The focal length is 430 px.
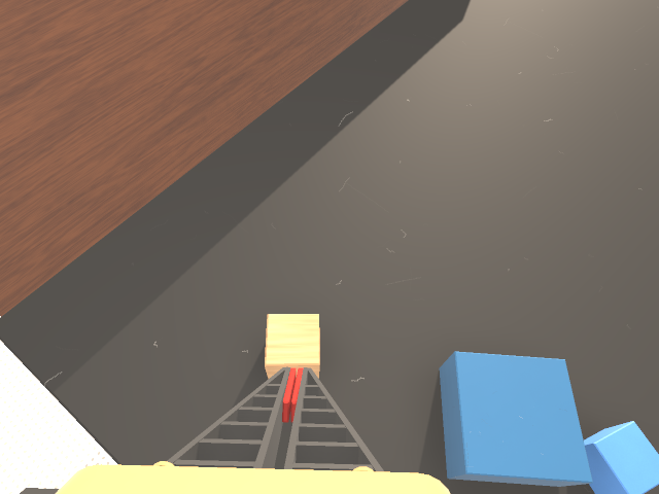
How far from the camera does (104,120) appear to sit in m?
0.502

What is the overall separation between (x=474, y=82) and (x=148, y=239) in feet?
1.439

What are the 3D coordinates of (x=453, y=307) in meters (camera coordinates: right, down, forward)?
(0.112, 0.055, 0.393)

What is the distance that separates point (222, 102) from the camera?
648 mm

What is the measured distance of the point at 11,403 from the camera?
0.985 meters

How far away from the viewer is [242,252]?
0.414 m

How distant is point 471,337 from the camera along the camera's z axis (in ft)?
1.243

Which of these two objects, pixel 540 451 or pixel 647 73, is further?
pixel 647 73

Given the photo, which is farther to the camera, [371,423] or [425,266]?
[425,266]

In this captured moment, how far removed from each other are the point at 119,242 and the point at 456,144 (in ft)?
1.231

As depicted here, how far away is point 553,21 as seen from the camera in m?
0.642

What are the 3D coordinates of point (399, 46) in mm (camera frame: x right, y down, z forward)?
(95, -274, 593)

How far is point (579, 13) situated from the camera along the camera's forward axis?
65.5 cm

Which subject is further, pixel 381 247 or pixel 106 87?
pixel 106 87

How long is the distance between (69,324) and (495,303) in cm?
37.5

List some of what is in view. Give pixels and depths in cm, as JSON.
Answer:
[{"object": "box", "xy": [511, 421], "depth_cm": 29.9}, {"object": "cube", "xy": [291, 343], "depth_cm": 32.7}]

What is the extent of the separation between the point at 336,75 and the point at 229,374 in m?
0.392

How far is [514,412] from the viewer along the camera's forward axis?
30.2 cm
